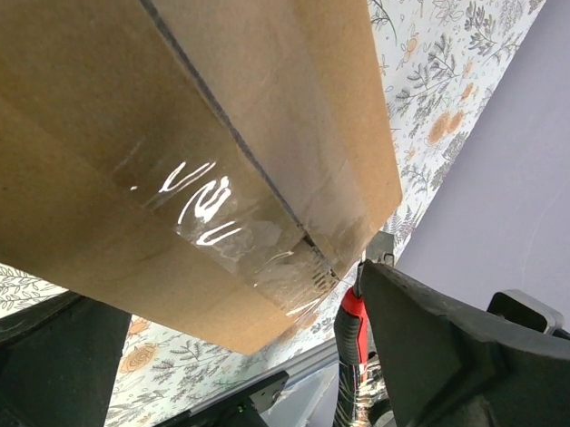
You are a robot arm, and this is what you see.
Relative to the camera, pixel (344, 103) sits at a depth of 9.9 cm.
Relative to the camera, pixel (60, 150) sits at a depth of 6.1 cm.
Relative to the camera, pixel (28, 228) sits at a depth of 6.6 cm.
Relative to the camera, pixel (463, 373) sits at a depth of 7.9 cm.
